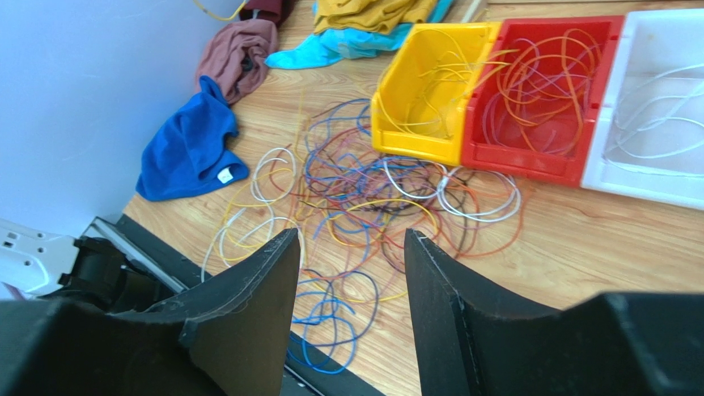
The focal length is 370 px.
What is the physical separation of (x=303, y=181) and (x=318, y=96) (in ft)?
0.582

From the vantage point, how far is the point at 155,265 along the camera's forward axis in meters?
0.605

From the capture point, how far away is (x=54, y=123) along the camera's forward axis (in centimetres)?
65.7

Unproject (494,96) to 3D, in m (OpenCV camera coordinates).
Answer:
(0.163, -0.116, 0.416)

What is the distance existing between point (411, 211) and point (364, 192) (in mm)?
75

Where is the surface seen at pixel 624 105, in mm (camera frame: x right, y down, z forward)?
(302, -102, 401)

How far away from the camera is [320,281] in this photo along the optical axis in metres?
0.456

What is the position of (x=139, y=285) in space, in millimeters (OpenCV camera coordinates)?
(-305, 126, 521)

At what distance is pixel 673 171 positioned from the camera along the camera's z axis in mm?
309

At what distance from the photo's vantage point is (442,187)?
17.01 inches

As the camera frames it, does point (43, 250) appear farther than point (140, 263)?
No

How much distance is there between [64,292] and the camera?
42.7 cm

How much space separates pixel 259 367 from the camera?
3.58 inches

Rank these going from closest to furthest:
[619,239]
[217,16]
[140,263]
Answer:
[619,239] < [140,263] < [217,16]

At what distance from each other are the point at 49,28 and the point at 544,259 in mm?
829

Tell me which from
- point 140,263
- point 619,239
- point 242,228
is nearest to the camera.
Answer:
point 619,239

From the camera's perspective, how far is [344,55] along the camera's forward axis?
0.643m

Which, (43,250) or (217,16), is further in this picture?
(217,16)

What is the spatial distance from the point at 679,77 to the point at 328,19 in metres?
0.493

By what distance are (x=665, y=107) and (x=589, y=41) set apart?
4.14 inches

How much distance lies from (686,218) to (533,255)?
0.436 feet

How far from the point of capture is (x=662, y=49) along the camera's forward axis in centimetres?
37.1

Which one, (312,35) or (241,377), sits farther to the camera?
(312,35)
